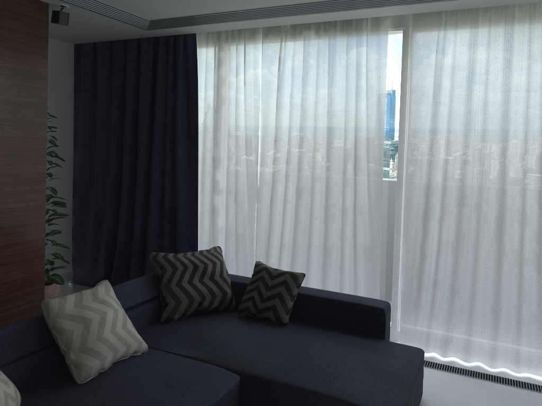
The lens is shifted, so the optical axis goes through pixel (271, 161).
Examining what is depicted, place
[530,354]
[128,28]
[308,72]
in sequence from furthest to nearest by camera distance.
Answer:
[128,28], [308,72], [530,354]

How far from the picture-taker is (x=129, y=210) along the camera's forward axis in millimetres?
4741

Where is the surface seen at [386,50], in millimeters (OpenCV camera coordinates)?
(906, -873, 3678)

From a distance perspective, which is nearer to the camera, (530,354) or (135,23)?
(530,354)

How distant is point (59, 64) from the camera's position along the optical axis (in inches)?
190

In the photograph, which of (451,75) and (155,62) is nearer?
(451,75)

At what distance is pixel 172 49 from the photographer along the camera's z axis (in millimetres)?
4459

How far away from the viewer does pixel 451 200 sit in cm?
347

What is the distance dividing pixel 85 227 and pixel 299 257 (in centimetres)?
245

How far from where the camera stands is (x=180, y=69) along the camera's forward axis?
4402 mm

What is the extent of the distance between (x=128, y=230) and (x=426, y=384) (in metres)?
3.08

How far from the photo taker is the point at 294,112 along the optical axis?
4028mm

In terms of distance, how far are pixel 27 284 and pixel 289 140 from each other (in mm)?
2304

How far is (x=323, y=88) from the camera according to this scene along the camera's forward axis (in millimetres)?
3932

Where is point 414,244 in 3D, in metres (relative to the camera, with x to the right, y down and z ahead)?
(1.10, 0.64, 3.58)

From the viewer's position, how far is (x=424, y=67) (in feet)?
11.5

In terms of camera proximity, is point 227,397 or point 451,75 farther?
point 451,75

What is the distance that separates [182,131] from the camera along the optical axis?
4.43 m

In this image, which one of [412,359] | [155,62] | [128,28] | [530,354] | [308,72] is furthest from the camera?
[155,62]

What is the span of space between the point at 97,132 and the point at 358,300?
3.17 meters

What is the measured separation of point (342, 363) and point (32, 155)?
2.58m

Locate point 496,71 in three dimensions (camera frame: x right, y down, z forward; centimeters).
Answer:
(161, -64, 333)

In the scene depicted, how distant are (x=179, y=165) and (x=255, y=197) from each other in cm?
81
